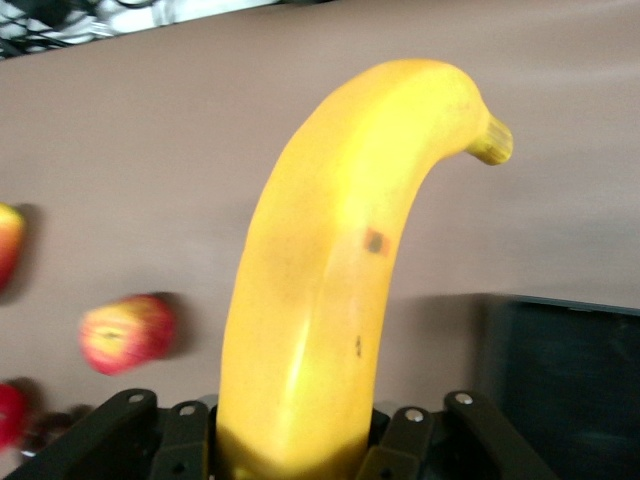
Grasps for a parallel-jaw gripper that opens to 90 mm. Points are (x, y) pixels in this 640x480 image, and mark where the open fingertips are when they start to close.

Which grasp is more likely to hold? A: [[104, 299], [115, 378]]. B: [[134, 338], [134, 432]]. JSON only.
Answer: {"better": "A", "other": "finger_hits_object"}

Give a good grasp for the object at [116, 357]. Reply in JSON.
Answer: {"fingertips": [[104, 297], [159, 371]]}

